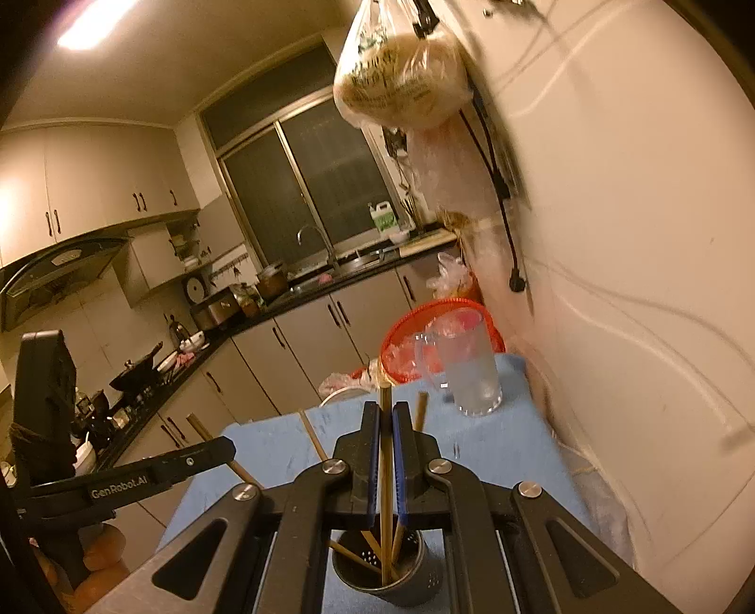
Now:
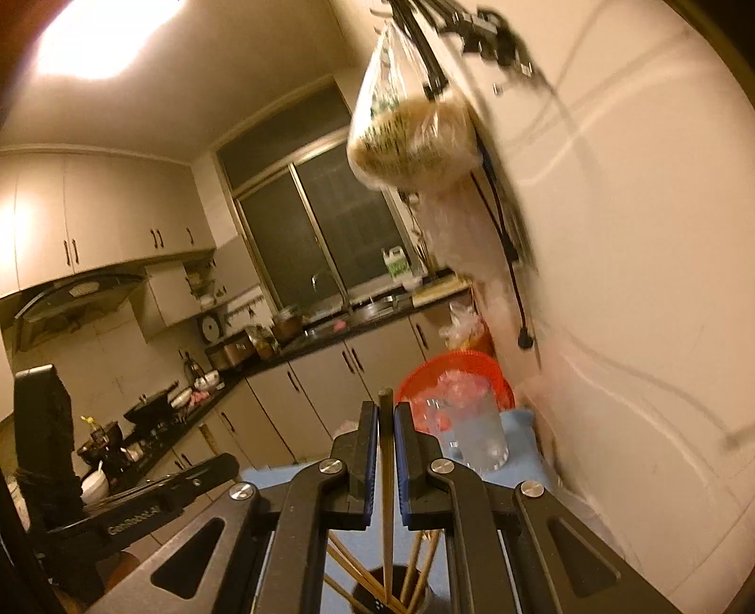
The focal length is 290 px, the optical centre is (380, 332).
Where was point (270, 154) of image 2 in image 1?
[255, 113]
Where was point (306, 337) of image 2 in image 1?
[292, 292]
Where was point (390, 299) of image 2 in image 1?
[376, 252]
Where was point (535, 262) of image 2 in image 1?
[528, 197]
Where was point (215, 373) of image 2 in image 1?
[200, 334]
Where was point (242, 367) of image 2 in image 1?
[227, 326]
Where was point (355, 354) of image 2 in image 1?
[340, 307]
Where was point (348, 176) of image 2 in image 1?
[334, 131]
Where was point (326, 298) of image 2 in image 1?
[312, 255]
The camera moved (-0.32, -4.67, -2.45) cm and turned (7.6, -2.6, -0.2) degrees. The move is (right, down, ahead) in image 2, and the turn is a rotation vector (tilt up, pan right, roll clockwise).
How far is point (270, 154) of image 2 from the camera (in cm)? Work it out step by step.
Match in image 1: (255, 113)
Lens distortion: too large to triangulate
Estimated depth ~ 182.0 cm
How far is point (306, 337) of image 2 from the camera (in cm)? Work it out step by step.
Match in image 1: (292, 292)
Lens distortion: small
With the camera's turn undone = (292, 292) rotated by (-7.6, 2.6, 0.2) degrees = (307, 331)
Disparity in y = 331 - 337 = -6 px, too small to triangulate
Estimated depth ~ 183.8 cm
